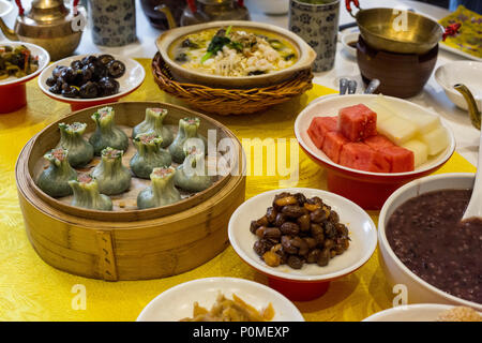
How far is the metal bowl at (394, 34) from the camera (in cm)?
82.6
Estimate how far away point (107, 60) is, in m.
0.794
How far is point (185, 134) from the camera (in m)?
0.643
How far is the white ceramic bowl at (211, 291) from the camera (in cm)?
47.3
